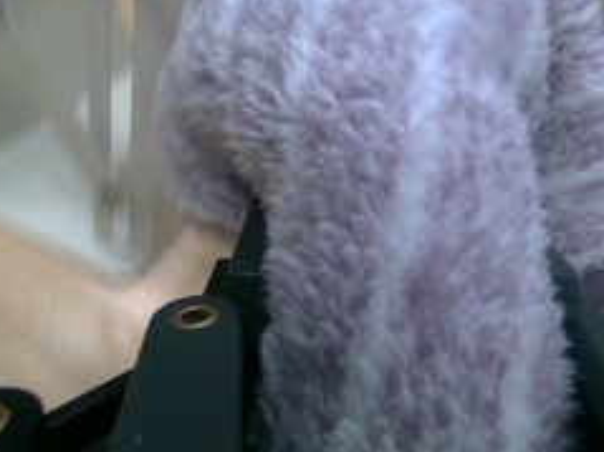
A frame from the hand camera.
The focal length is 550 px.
- depth to the fuzzy sock at (x=405, y=223): 0.07 meters
- viewer distance to point (x=451, y=132): 0.07 meters
- camera depth of point (x=390, y=314): 0.06 meters
- measured depth of point (x=66, y=374): 0.19 meters
- measured distance point (x=66, y=374) to point (x=418, y=127): 0.16 meters
- point (x=418, y=127) distance from viewpoint: 0.07 meters
- depth reading for point (x=415, y=23): 0.08 meters
